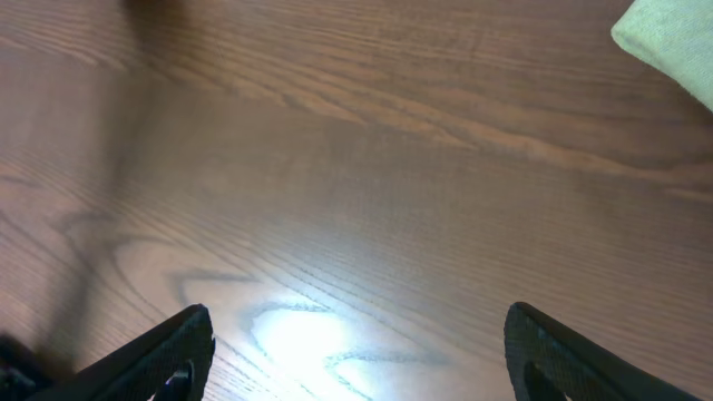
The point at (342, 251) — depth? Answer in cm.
34.2 cm.
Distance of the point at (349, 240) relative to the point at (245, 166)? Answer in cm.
14.2 cm
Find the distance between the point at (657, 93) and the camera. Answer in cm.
Its depth is about 28.2 cm.
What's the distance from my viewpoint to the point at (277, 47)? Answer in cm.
Looks like 39.9 cm.
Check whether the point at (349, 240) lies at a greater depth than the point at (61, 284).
No
